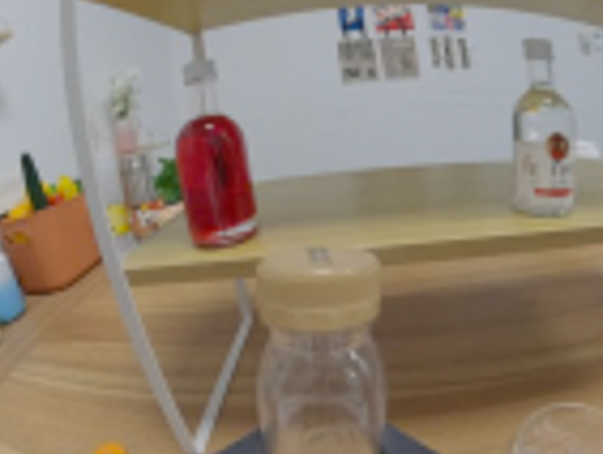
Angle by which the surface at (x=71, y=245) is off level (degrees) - 81°
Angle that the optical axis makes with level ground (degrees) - 17°
